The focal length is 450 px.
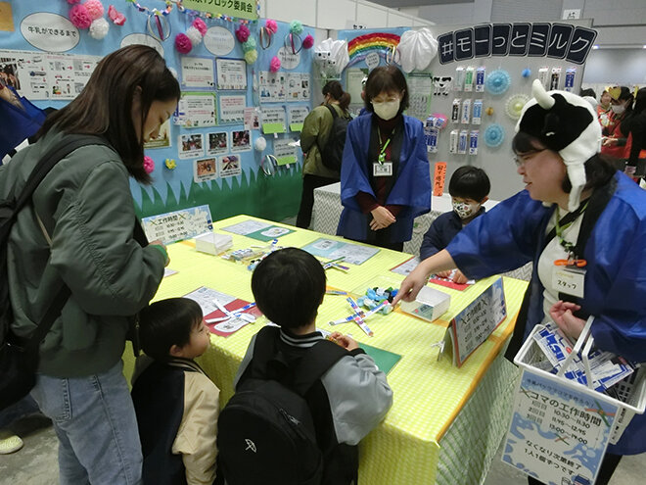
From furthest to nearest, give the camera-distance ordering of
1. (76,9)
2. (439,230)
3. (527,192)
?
(76,9) > (439,230) > (527,192)

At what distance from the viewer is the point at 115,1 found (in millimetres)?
2898

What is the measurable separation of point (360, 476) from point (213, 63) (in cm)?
340

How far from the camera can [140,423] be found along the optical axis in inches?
48.4

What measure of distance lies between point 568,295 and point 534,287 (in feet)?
0.54

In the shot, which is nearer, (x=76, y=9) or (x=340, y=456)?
(x=340, y=456)

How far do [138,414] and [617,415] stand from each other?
1.17m

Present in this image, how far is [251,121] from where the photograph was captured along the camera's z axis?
416 centimetres

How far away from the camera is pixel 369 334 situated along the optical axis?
4.70ft

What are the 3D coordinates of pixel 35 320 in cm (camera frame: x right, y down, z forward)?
(-61, 17, 95)

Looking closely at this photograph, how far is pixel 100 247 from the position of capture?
864 millimetres

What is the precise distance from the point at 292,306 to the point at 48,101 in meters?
2.48

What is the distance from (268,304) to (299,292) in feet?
0.28

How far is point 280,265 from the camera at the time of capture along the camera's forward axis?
3.43ft

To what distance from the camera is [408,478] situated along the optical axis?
41.4 inches

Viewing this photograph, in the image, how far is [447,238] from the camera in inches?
81.2

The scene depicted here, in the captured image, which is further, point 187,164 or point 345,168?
point 187,164

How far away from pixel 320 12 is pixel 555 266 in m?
4.50

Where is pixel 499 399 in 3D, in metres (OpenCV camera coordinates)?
(0.63, 0.56, 1.59)

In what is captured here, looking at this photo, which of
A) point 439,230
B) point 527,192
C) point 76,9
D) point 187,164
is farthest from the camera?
point 187,164

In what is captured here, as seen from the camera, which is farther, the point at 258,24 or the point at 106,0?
the point at 258,24

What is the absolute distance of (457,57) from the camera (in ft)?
13.0

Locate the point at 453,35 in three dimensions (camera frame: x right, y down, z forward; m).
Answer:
(1.15, -1.82, 3.92)
